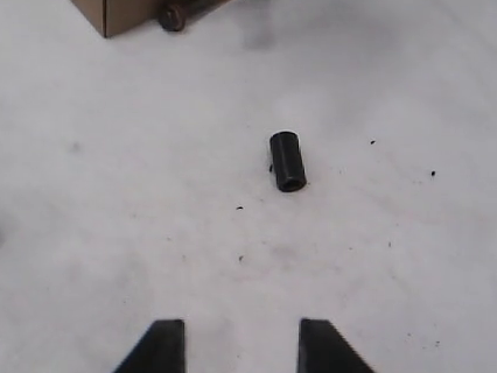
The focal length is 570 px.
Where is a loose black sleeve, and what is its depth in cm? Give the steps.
Position in the image: (288, 160)
Edge pixels: (281, 131), (293, 191)
Size in pixels = sqrt((293 - 281)^2 + (191 - 131)^2) = 61 px
Real size ≈ 3.7 cm
Distance from the camera = focal length * real size / size in pixels = 570 * 3.7 / 61 = 34.6 cm
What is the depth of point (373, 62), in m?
0.415
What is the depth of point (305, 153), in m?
0.365
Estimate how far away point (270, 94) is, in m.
0.382
